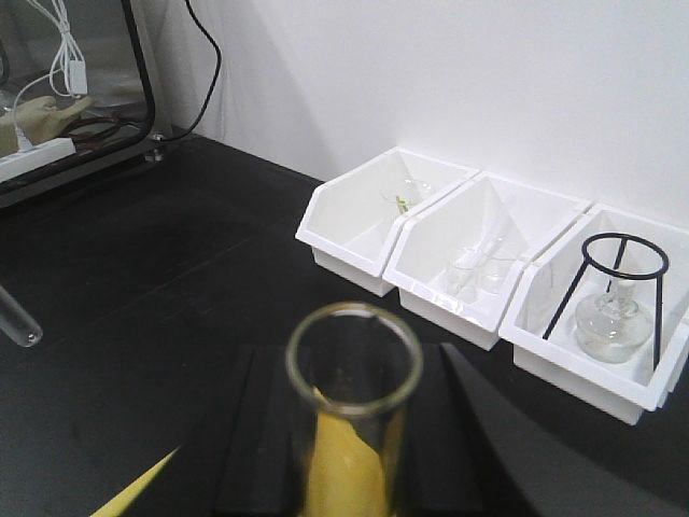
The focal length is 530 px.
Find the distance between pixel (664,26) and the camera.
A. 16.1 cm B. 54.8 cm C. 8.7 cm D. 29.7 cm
B.
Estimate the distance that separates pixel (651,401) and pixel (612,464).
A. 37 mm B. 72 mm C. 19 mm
B.
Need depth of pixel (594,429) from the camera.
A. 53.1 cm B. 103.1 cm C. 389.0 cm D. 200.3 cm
A.
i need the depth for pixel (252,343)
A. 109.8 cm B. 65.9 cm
B.
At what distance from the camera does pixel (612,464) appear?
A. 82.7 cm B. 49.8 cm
B.
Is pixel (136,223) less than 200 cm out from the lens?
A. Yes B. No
A.
